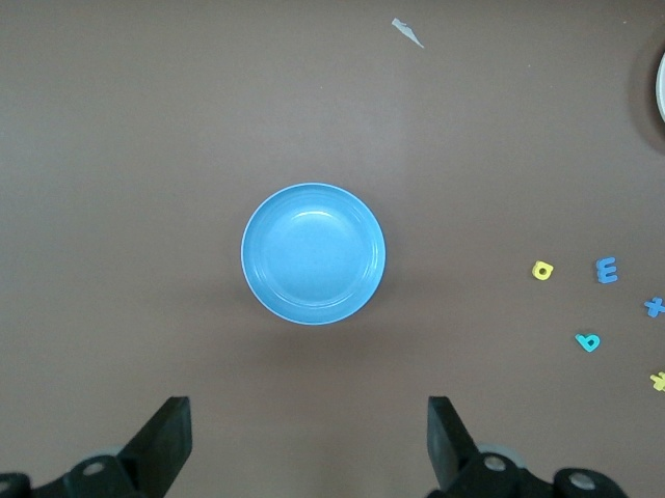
Operator: remaining fingertip advance to the blue plate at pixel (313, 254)? Measure in centimetres. Use a full sentence.
Robot: Counting only the direction the gripper points, the blue plate is ahead of the jaw tips by 41.2 cm.
